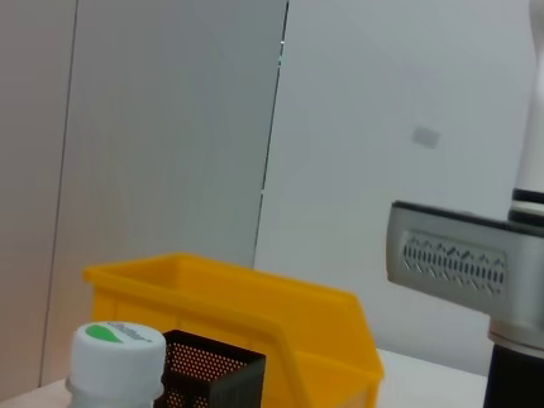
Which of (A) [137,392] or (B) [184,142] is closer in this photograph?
(A) [137,392]

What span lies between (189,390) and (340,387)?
0.784 ft

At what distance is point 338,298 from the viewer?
2.133 ft

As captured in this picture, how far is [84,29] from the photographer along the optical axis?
633 millimetres

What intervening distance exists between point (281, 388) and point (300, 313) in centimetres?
13.4

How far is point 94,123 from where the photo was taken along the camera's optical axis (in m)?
0.666

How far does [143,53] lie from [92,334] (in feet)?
1.634

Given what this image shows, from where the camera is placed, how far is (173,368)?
511 millimetres

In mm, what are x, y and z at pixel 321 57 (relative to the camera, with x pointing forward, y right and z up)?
(967, 62, 183)

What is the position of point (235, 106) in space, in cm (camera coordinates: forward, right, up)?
(89.5, -4.2, 11.4)

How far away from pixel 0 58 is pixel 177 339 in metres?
0.243

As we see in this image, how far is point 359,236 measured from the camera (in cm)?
97.2

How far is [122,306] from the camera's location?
595 mm

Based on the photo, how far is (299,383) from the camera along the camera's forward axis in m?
0.528

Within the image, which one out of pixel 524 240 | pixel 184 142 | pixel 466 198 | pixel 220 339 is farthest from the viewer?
pixel 466 198

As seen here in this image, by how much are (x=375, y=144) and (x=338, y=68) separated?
0.105 metres

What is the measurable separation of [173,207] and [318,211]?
0.240m

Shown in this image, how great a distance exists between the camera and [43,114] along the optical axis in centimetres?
60.8

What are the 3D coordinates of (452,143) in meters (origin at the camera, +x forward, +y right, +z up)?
(0.927, 0.212, 0.072)

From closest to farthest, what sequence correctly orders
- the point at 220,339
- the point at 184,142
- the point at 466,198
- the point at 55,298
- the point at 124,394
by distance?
1. the point at 124,394
2. the point at 220,339
3. the point at 55,298
4. the point at 184,142
5. the point at 466,198

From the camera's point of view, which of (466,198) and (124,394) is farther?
(466,198)

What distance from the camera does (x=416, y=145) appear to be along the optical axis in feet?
3.084
